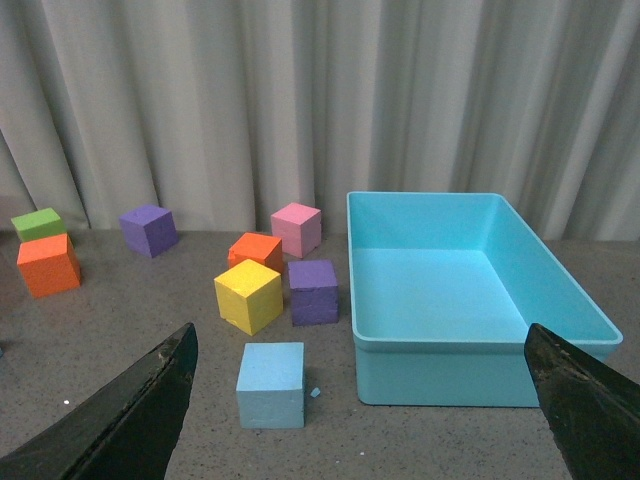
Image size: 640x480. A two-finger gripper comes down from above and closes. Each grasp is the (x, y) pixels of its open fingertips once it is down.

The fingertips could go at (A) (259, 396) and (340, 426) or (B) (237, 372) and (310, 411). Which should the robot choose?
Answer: B

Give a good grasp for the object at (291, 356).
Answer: [[233, 386], [314, 385]]

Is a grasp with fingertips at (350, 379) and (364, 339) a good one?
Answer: No

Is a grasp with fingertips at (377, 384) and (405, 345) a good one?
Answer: Yes

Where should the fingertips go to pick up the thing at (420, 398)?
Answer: [[332, 329], [371, 334]]

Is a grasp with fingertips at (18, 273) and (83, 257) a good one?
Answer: Yes

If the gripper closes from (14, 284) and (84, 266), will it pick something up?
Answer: Yes

